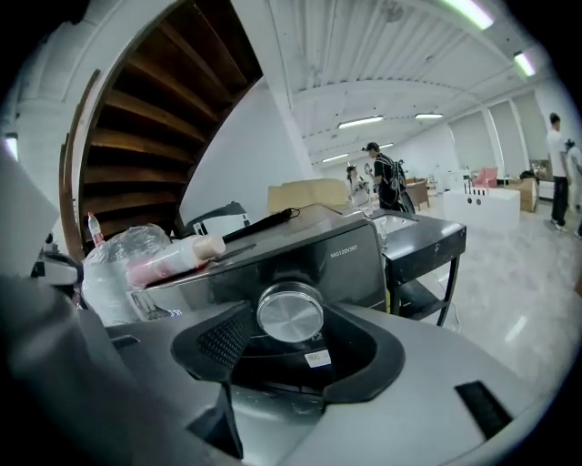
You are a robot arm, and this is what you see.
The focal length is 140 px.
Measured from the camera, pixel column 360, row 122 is 2.442 metres away.
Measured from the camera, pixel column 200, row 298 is 0.142 metres away.
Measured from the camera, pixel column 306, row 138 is 3.517 metres away.
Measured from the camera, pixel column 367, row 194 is 2.439 metres away.
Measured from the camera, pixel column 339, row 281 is 0.126 metres away.
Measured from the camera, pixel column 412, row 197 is 2.976 metres away.
